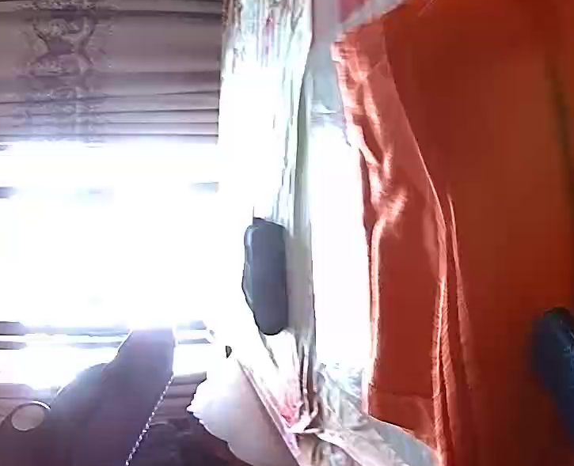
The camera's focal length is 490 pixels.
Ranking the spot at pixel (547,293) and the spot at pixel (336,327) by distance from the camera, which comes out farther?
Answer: The spot at pixel (336,327).
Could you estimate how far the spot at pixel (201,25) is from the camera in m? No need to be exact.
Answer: 2.42m.
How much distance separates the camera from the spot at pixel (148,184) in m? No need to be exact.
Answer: 2.61m.
